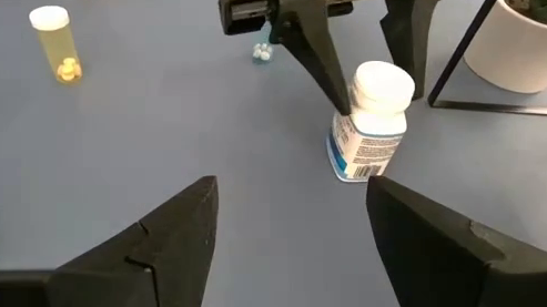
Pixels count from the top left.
Q1. What depth does the camera see the white bottle at x=368, y=136 at, in centimetres?
A1. 23.8 centimetres

Q2. Checking: how far is the shelf leg at x=468, y=37 from the white bottle at x=368, y=136, in centimetres?
A2. 14.6 centimetres

Q3. how about the shelf leg at x=468, y=37, is it farther than 50 centimetres from the camera
True or false?
A3. false

Q4. Pick the farther one: point x=150, y=235 or point x=271, y=292.
A4. point x=271, y=292

Q5. From where this photo was taken, how far away is point x=346, y=102, in centimetres?
A5. 23.1 centimetres

Q6. How far does point x=345, y=89 lie from the point of view of this shot, in centimetres?
A6. 22.7 centimetres

Q7. Which sits further from the lens, point x=294, y=290 or point x=324, y=202?
A7. point x=324, y=202

Q8. Estimate the distance from the camera to point x=103, y=190. Report lengths in centimetres.
A8. 24.8 centimetres

